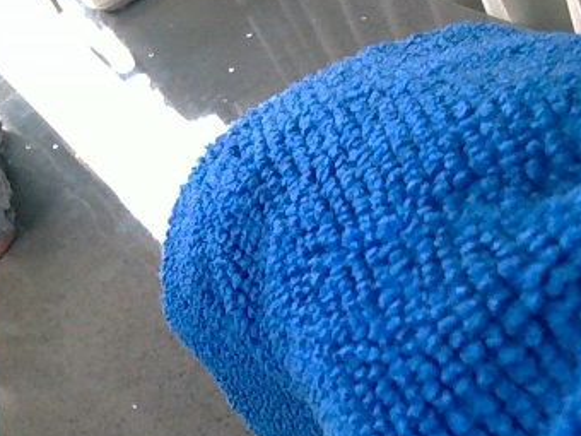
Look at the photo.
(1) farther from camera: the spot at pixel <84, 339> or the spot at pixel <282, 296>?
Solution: spot at pixel <84, 339>
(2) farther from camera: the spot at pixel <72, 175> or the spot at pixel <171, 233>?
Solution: spot at pixel <72, 175>
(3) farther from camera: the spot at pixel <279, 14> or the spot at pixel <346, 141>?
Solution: spot at pixel <279, 14>
